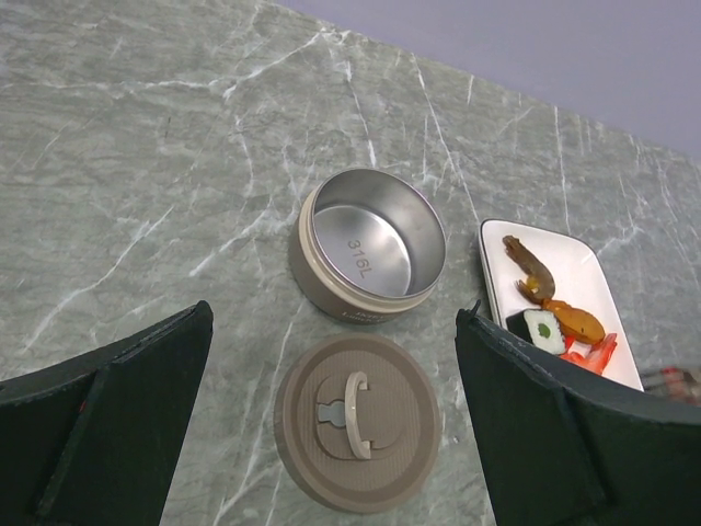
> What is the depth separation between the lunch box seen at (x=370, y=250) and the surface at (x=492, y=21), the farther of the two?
15.2 cm.
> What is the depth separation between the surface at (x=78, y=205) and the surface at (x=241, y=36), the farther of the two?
13.4 cm.
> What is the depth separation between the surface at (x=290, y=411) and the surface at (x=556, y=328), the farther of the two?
10.3 cm.
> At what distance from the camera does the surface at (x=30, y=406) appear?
6.7 cm.
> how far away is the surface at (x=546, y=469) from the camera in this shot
8.0 cm.
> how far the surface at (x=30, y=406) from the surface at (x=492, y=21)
58.6 cm.
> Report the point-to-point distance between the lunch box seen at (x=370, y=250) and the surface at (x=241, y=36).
25.7 cm.
